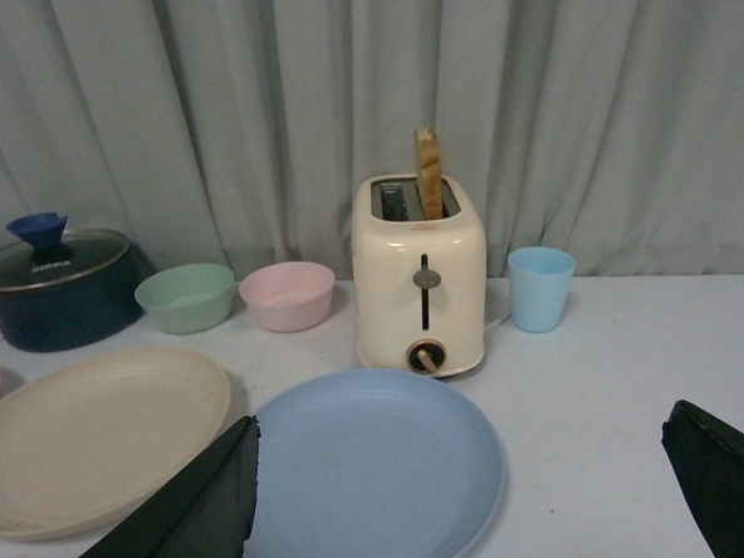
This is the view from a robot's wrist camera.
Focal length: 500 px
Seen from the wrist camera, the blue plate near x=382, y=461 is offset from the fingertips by 25 millimeters to the left.
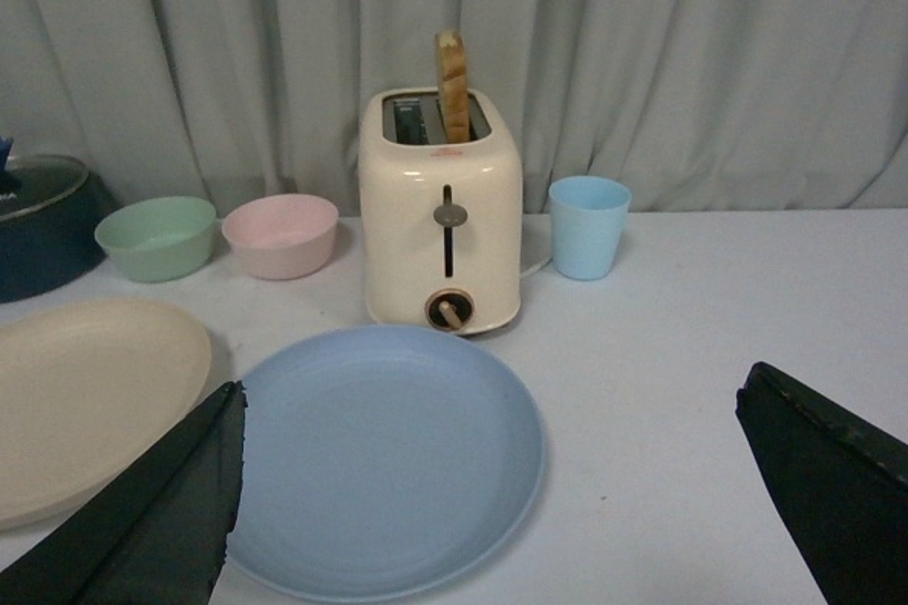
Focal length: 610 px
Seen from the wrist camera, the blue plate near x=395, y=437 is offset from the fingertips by 25 millimeters to the left.
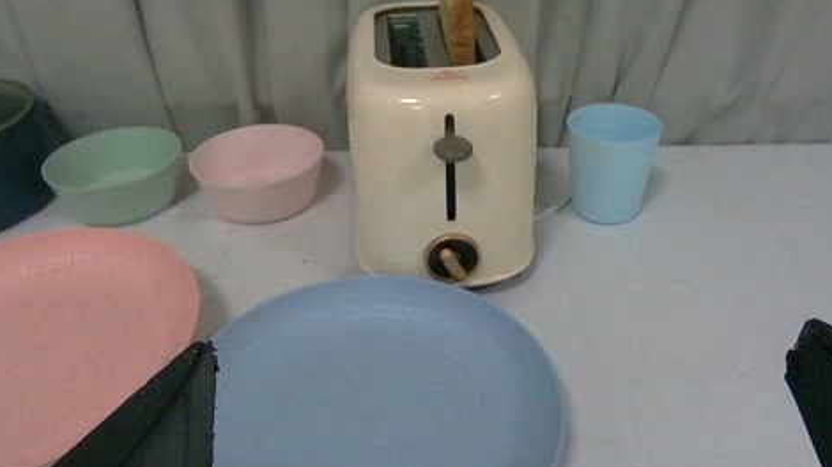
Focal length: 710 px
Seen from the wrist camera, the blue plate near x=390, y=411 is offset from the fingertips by 25 millimeters to the left.
